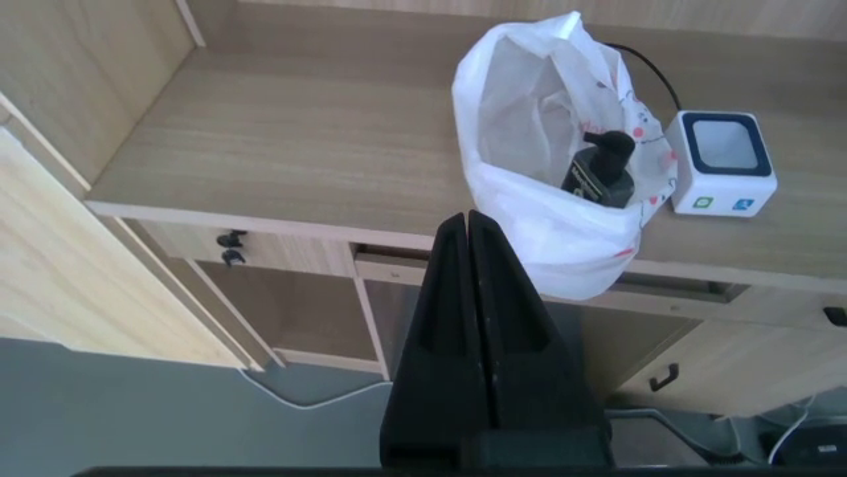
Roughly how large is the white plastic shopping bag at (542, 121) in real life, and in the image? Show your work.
Actual size ≈ 32.8 cm
Edge pixels: (489, 29), (626, 267)
Apparent size = sqrt((626 - 489)^2 + (267 - 29)^2) = 275 px
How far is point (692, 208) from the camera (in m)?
0.504
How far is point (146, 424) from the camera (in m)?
1.054
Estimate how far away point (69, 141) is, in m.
0.495
